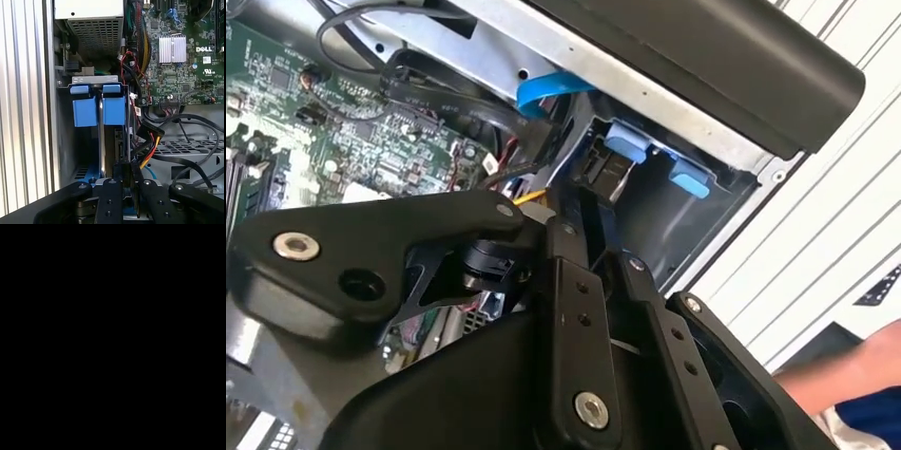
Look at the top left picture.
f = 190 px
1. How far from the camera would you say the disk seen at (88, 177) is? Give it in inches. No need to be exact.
Around 9 in
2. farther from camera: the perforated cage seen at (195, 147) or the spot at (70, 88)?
The perforated cage seen at (195, 147)
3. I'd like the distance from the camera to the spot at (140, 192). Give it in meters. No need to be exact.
Around 0.10 m
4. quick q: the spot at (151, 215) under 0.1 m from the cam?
Yes
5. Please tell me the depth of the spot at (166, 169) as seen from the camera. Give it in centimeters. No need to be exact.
Around 24 cm
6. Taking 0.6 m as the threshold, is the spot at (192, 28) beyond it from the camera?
No
